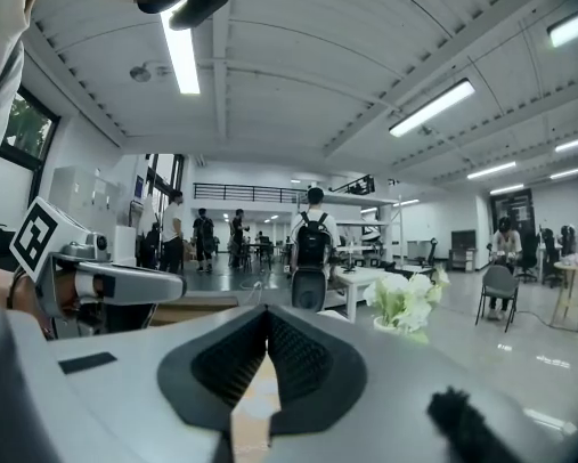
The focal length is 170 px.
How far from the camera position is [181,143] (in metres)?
2.340

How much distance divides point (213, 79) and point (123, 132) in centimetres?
204.0

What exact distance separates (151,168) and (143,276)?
16.163 ft

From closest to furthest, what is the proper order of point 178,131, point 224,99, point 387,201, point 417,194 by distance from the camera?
point 224,99
point 178,131
point 387,201
point 417,194

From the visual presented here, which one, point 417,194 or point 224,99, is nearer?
point 224,99

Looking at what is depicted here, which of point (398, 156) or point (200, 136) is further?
point (398, 156)

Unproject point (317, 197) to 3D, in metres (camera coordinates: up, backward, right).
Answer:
(0.354, -1.792, 0.305)

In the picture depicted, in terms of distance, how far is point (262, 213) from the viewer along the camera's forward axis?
4.464m

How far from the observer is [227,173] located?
4.353 meters

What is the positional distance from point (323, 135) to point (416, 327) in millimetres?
3074

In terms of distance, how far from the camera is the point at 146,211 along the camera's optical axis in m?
2.429

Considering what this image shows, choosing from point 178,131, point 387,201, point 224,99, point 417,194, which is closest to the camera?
point 224,99

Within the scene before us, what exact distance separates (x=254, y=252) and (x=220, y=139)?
114.73 inches

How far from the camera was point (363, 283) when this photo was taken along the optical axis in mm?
1629

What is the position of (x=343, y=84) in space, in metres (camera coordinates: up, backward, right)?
(1.673, -1.566, 0.676)

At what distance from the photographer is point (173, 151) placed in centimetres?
234.8

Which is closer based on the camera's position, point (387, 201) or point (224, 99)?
point (224, 99)

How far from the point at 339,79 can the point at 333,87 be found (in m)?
0.125

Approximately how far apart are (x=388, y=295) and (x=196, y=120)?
291.0cm

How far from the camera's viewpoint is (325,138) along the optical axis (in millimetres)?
2807

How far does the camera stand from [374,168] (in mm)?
3608

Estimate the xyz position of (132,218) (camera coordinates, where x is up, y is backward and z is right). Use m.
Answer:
(0.189, -2.296, -2.715)

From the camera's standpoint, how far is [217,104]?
1.579 m
